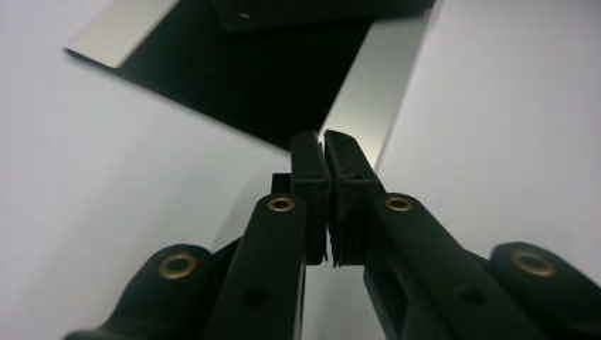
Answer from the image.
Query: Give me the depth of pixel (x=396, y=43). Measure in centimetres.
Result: 17.8 centimetres.
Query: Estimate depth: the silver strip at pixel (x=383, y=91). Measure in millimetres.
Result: 163 millimetres.
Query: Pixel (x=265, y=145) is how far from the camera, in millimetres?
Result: 143 millimetres.
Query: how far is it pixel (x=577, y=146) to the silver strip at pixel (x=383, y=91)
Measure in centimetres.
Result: 10.8 centimetres.
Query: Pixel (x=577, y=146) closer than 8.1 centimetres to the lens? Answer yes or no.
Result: No.
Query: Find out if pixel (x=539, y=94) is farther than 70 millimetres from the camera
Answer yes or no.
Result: Yes.
